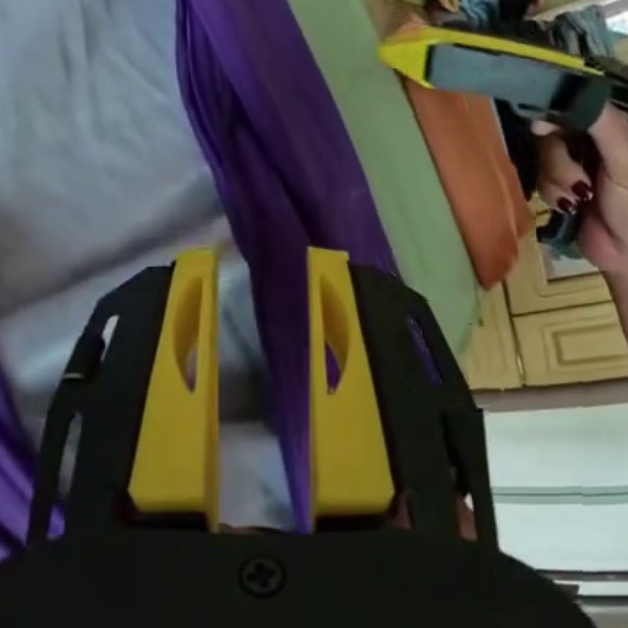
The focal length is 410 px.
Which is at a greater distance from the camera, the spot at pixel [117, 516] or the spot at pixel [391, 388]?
The spot at pixel [391, 388].
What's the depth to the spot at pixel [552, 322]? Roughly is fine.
152 centimetres.
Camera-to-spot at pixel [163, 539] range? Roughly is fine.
5 centimetres.
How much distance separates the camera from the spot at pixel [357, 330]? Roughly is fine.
10 centimetres.
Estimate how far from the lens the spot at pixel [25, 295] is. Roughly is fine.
14 centimetres.
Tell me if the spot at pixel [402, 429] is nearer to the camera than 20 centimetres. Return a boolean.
True
